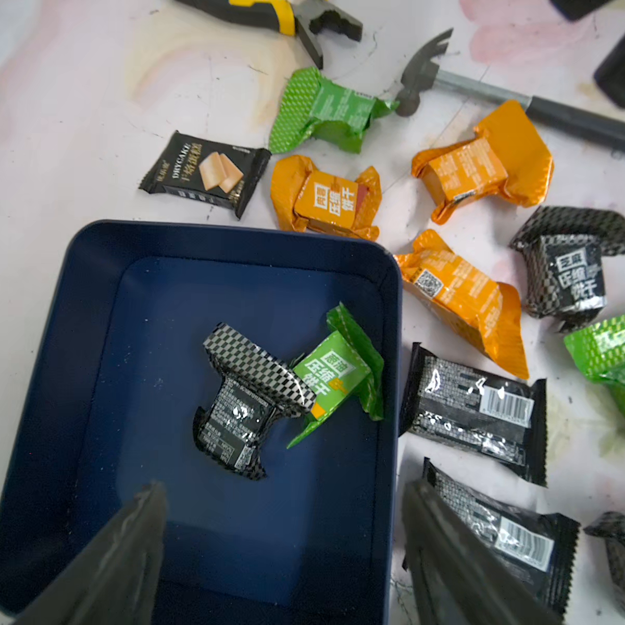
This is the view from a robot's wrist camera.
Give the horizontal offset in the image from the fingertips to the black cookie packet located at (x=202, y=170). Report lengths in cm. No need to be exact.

It comes to 6cm left.

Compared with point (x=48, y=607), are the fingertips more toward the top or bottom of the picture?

The fingertips are nearer the top of the picture than point (x=48, y=607).

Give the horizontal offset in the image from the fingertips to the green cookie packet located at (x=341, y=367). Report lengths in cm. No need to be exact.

It comes to 3cm right.

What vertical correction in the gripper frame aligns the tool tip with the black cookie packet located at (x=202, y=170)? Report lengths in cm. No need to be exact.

The gripper's vertical error to the black cookie packet located at (x=202, y=170), expressed in its own frame, is 5cm up.

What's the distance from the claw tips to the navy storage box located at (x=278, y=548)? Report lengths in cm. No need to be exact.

The fingertips are 13cm from the navy storage box located at (x=278, y=548).

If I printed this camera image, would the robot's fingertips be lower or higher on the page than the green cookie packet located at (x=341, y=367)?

In the camera image, the robot's fingertips appear lower than the green cookie packet located at (x=341, y=367).

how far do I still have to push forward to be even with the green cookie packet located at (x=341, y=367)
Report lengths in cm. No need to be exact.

Looks like 10cm.

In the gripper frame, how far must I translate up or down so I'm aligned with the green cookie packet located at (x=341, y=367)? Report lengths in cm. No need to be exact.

The gripper's vertical error to the green cookie packet located at (x=341, y=367), expressed in its own frame, is 3cm down.

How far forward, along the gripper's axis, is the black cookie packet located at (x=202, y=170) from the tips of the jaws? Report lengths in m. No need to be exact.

Approximately 0.20m.

